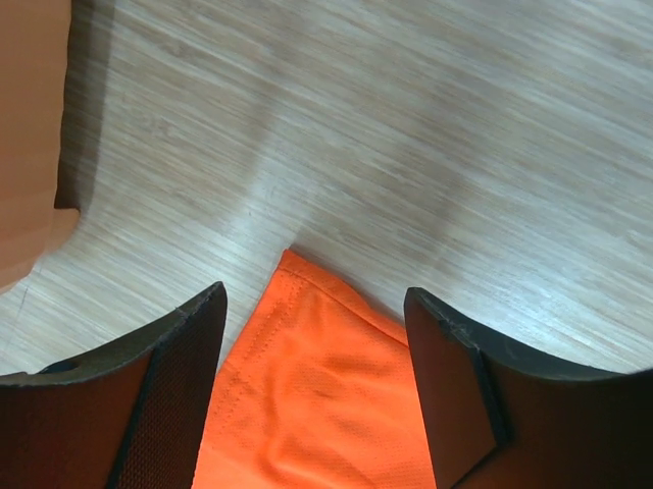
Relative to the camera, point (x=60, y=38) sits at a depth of 5.7 inches.
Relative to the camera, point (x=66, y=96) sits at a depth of 7.2 inches.
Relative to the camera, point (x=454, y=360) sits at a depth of 3.8 inches.
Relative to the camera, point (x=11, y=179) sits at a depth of 5.7 inches.
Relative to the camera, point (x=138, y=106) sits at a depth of 6.9 inches.
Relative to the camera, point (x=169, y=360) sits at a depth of 3.7 inches.
